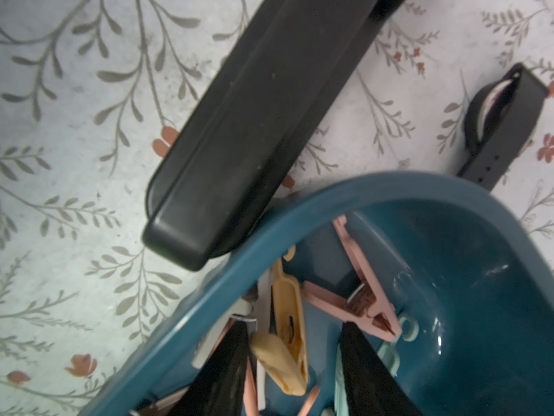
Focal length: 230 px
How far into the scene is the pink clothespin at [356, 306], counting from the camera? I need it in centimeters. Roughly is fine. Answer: Maybe 12 centimeters.
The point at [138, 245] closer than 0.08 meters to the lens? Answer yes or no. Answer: no
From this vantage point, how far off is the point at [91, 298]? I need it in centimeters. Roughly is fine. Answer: Around 11 centimeters.
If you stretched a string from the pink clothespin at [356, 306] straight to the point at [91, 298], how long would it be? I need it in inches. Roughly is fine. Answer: 5 inches
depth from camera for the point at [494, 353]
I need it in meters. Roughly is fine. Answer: I'd estimate 0.11 meters.
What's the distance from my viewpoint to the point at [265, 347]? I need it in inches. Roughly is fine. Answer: Estimated at 4 inches.
